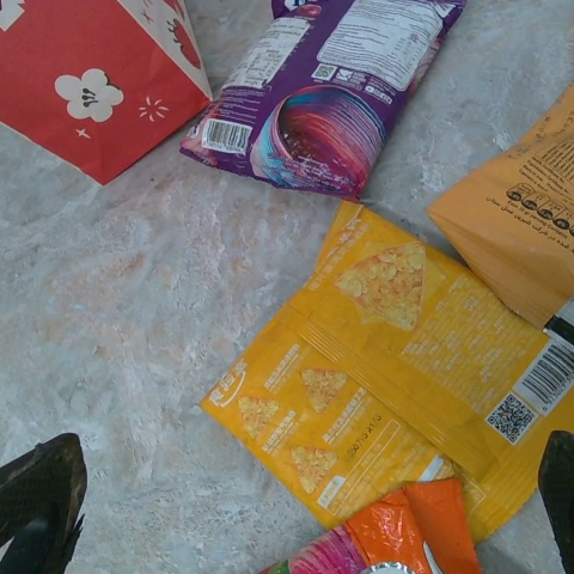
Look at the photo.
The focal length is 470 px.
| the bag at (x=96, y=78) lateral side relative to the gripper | Left. |
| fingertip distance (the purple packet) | 210 millimeters. |
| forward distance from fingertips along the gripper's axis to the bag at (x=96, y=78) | 242 millimeters. |
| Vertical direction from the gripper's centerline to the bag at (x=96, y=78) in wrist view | Up. |
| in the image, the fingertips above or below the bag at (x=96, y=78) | Below. |
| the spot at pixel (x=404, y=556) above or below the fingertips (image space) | Below. |
